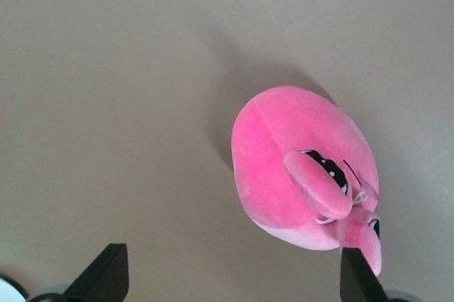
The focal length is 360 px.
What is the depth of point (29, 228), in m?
0.52
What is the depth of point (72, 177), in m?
0.49
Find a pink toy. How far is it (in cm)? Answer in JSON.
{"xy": [307, 177], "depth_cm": 25.8}
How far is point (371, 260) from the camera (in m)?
0.28
